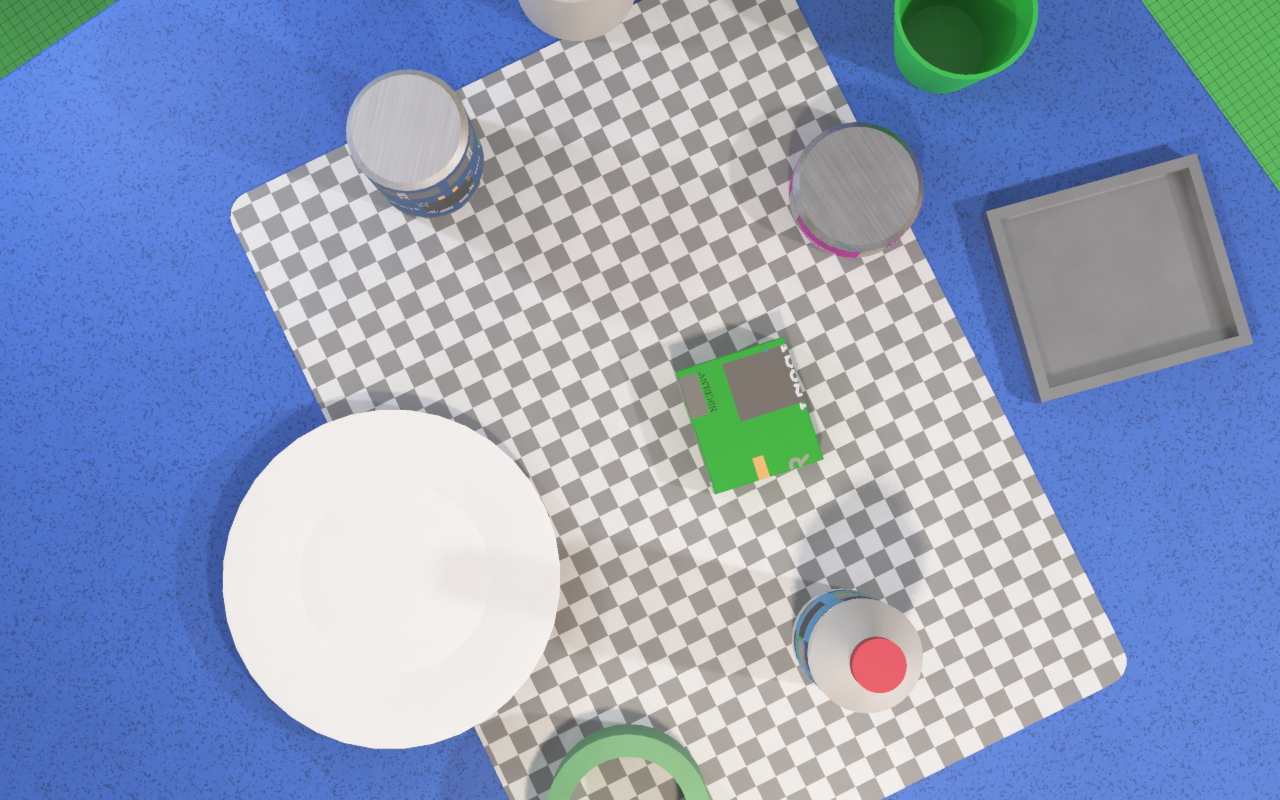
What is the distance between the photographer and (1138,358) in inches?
43.71

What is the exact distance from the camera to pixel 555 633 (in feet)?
3.62

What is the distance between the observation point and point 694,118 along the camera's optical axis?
1121 millimetres

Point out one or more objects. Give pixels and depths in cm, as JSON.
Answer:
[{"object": "can", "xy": [415, 143], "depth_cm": 101.0}]

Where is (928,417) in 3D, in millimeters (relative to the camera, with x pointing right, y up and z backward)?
(191, -12, -1110)

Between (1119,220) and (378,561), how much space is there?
0.54m

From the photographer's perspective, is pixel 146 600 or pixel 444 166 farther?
pixel 146 600

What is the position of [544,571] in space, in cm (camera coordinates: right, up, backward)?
(-6.2, -11.1, -108.6)

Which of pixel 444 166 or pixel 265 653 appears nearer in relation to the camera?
pixel 444 166

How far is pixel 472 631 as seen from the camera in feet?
3.60

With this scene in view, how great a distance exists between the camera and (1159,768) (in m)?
1.10

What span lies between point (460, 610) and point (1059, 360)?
1.402 ft

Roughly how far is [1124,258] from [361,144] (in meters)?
0.50

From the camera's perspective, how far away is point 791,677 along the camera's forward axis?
1.10 meters

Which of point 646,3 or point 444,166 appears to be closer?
point 444,166

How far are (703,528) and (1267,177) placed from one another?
44.3 centimetres

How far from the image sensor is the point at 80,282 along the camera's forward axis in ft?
3.67

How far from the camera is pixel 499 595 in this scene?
1097mm
